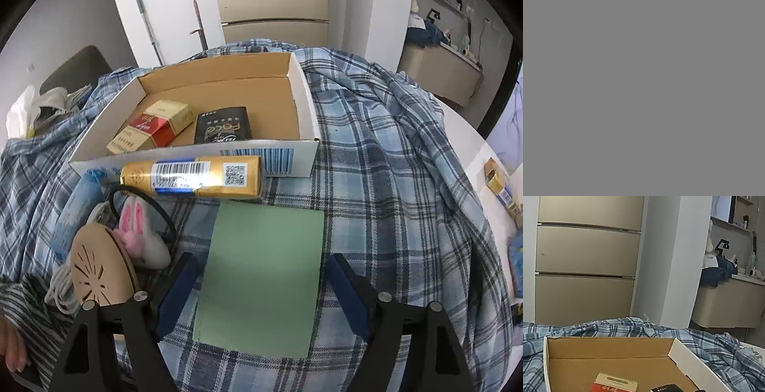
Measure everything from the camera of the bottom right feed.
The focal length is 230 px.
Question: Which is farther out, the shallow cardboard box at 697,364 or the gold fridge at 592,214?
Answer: gold fridge

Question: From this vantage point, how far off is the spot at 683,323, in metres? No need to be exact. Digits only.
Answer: 1.58

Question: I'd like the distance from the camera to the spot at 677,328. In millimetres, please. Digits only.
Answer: 1570

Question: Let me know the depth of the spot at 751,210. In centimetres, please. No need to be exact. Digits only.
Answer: 208

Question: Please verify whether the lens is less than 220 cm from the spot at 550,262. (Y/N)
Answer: Y

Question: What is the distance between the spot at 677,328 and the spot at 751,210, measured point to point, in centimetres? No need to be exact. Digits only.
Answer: 150

